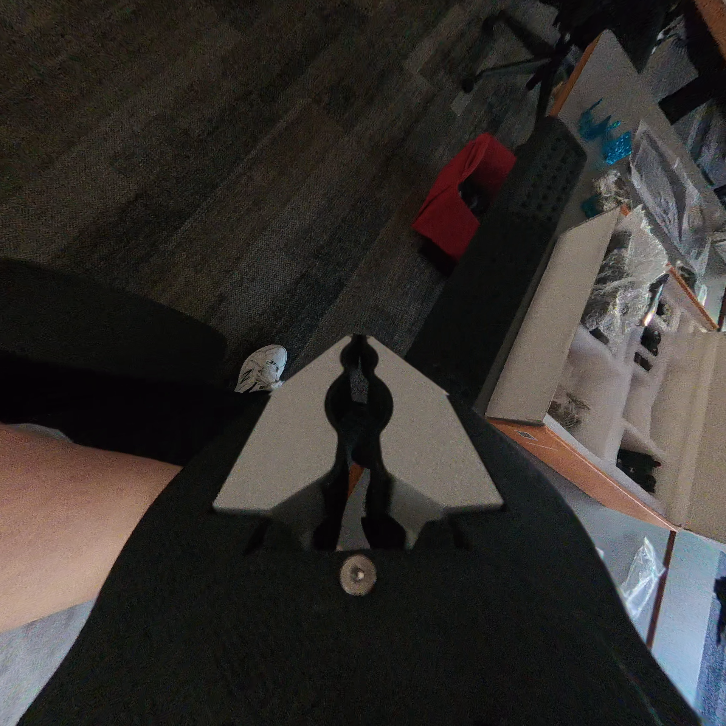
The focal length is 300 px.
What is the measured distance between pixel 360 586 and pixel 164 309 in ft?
1.26

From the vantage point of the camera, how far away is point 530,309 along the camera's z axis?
0.44 m

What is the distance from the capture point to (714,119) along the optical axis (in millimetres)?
2361

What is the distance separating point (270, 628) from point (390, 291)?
119.0cm

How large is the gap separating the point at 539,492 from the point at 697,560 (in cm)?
83.2

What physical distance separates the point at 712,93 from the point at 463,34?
1154 mm

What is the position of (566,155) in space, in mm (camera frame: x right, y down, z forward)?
(320, -326, 479)

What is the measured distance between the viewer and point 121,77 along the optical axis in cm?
90.2

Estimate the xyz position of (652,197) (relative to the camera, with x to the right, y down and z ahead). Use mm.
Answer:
(568, -323, 597)

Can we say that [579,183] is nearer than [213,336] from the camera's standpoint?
No

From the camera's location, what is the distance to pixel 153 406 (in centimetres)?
40.6

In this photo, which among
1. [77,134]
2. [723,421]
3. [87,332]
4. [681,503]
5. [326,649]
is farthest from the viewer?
[77,134]

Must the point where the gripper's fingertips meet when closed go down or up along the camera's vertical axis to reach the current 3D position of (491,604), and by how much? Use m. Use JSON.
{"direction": "down", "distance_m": 0.050}

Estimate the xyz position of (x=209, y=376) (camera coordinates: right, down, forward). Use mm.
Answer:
(-184, 16, 366)

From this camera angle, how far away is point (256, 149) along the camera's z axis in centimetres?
103.5

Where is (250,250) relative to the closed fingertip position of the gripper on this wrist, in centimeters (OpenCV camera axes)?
(-36.9, -35.5, 84.6)

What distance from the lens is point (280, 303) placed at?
102.2 centimetres

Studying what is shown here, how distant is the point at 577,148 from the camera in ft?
1.60

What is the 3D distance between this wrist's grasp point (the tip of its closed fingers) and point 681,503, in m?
0.54

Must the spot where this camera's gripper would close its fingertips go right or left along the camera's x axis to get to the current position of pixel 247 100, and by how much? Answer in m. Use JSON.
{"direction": "left", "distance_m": 0.391}

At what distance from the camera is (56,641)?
0.721ft

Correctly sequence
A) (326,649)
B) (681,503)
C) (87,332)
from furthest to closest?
(681,503), (87,332), (326,649)

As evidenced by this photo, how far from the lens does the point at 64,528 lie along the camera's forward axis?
152 millimetres

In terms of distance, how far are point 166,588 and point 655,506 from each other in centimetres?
56.9

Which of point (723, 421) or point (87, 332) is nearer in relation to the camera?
point (87, 332)

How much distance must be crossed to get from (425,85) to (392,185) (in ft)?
1.78

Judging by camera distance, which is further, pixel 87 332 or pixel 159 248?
pixel 159 248
